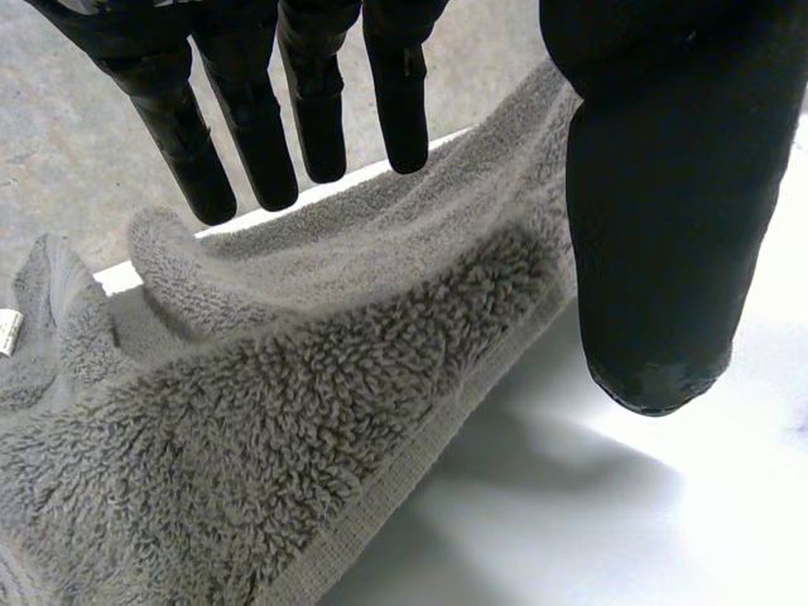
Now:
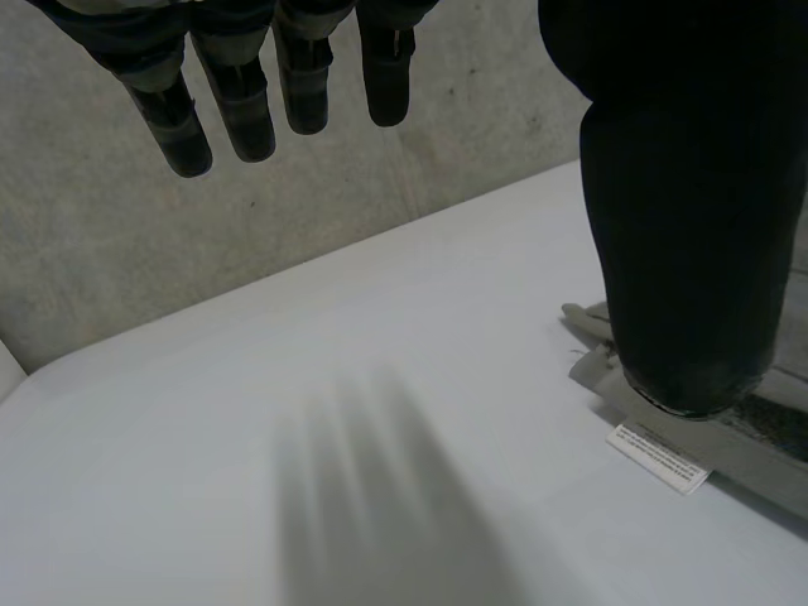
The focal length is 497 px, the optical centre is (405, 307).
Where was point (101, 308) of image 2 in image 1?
out of view
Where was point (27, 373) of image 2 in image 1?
out of view
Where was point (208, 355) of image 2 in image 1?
out of view
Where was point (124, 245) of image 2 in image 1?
out of view
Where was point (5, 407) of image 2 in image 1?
out of view
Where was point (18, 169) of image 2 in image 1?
out of view
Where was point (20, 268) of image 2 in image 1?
out of view
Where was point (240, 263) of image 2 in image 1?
out of view
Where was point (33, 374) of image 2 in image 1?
out of view
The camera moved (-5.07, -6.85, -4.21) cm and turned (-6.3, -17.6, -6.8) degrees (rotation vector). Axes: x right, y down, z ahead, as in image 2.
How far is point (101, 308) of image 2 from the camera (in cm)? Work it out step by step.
Same point in image 1: out of view, so can't triangulate
Estimated depth ≈ 65.7 cm
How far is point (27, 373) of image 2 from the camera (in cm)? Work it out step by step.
Same point in image 1: out of view, so can't triangulate
Estimated depth ≈ 65.4 cm
